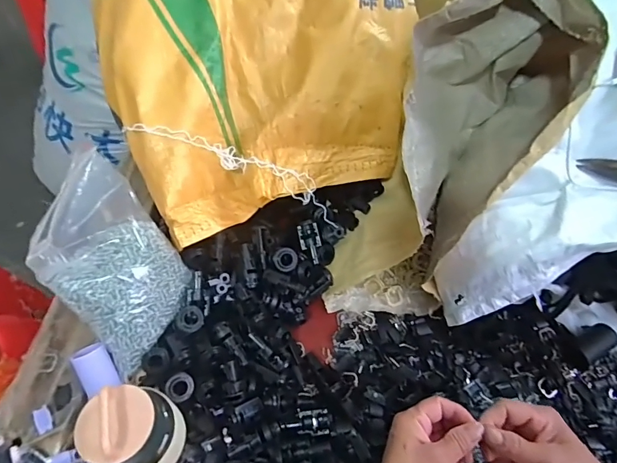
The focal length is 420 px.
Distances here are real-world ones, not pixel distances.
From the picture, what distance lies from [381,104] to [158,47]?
10.61 inches

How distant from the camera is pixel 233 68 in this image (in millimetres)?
531

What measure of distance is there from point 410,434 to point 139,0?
0.53m

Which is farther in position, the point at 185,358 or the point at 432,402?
the point at 185,358

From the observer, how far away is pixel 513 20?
1.284 feet

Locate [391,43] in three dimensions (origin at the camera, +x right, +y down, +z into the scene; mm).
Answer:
(105, -232, 513)

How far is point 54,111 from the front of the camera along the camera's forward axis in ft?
3.60

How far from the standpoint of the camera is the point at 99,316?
1.432ft

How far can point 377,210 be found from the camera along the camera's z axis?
0.53 meters

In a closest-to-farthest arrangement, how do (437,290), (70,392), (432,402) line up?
(432,402)
(70,392)
(437,290)

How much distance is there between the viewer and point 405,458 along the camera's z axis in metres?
0.34

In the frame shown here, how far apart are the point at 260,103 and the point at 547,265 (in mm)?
384

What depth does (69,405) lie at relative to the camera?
0.44m

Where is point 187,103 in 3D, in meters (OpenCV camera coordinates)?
(-0.136, -0.147, 0.489)

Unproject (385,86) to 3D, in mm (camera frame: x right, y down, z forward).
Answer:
(99, -181, 522)

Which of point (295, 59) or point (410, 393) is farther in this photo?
point (295, 59)

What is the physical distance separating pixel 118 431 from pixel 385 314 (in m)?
0.30

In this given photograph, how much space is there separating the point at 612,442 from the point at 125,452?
46.9cm

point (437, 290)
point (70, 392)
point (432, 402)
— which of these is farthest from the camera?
point (437, 290)

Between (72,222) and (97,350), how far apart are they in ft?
0.44

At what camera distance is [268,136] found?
0.50 metres

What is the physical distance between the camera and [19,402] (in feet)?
1.45
